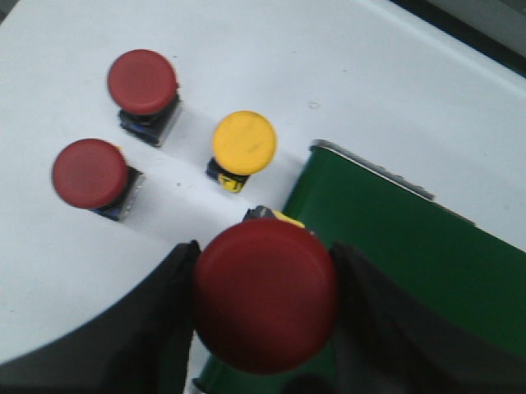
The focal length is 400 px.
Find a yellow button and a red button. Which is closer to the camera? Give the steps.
Yellow button: pixel (243, 144), depth ≈ 23.2 cm
Red button: pixel (265, 290), depth ≈ 10.4 cm
Compare the depths: 10.4 < 23.2
Closer: red button
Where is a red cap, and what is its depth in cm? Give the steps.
Position in the image: (143, 85)
Endpoints: (118, 58), (166, 105)
Size in pixels = √((166 − 118)² + (105 − 58)²) = 67 px
Actual size ≈ 3.7 cm
Distance from the camera = focal length × actual size ÷ size in pixels = 400 × 3.7 ÷ 67 = 22.1 cm
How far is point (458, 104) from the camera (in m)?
0.342
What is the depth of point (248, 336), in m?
0.103
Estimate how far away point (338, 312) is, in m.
0.109
